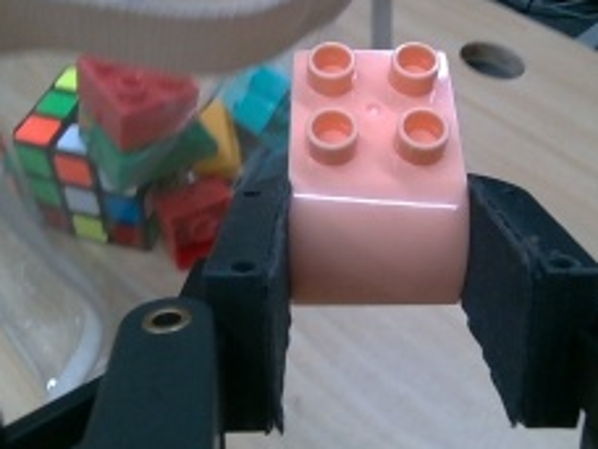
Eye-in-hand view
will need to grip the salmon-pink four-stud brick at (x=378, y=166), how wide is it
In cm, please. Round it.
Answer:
3 cm
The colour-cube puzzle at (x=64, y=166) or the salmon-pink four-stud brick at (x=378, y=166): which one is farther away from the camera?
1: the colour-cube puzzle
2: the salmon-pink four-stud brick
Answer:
1: the colour-cube puzzle
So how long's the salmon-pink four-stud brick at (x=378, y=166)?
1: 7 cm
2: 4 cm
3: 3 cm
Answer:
2: 4 cm
